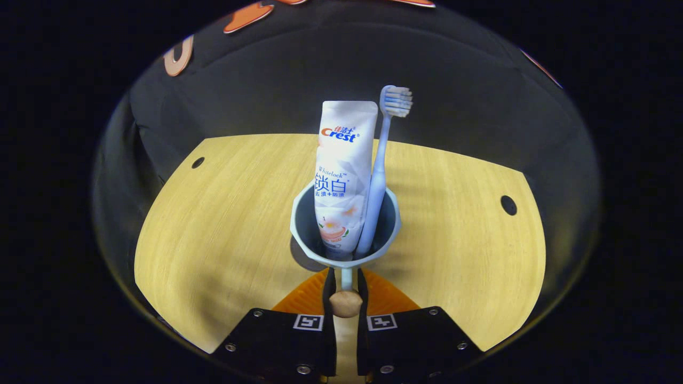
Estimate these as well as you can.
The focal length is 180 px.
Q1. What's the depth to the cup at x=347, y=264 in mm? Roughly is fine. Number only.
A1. 100

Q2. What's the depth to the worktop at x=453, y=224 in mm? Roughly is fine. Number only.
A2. 210

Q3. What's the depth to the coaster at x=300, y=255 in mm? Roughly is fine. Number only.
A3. 197

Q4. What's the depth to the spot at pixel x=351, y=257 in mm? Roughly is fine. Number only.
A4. 147

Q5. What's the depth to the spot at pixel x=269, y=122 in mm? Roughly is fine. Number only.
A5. 361

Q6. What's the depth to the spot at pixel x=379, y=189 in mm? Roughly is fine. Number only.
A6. 114

